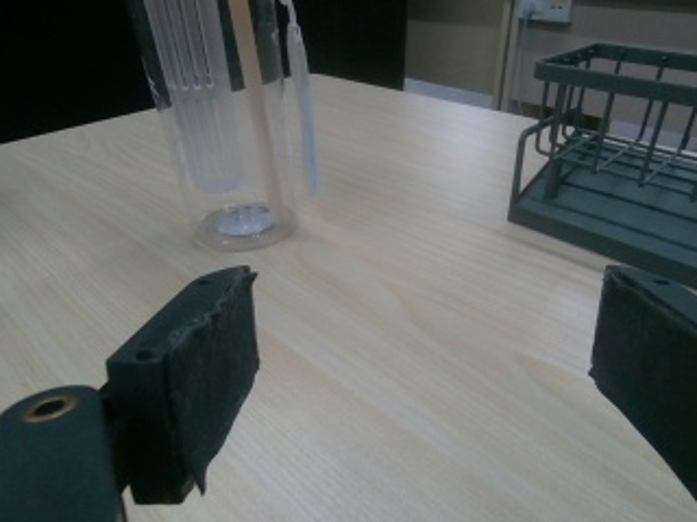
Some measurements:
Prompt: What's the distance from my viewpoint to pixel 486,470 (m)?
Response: 0.171 m

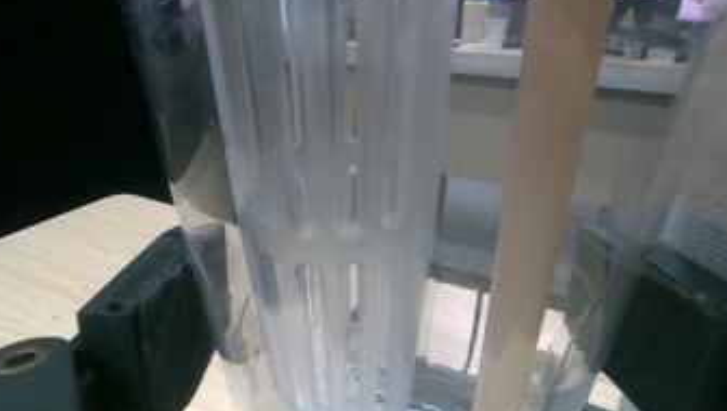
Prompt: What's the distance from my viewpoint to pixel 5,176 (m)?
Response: 1.029 m

